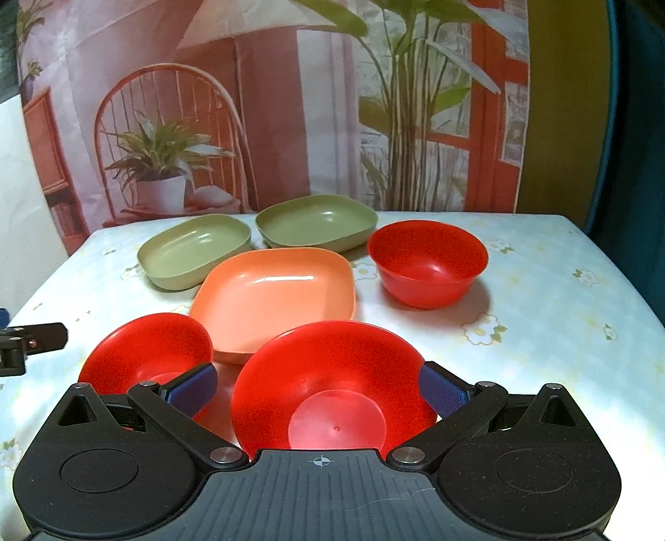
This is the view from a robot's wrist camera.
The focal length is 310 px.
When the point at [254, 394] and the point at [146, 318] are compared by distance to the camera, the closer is the point at [254, 394].
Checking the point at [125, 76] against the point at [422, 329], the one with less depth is the point at [422, 329].
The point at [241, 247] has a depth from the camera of 35 centimetres.
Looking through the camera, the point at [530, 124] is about 38 centimetres away.
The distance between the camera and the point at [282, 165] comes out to 53 centimetres.
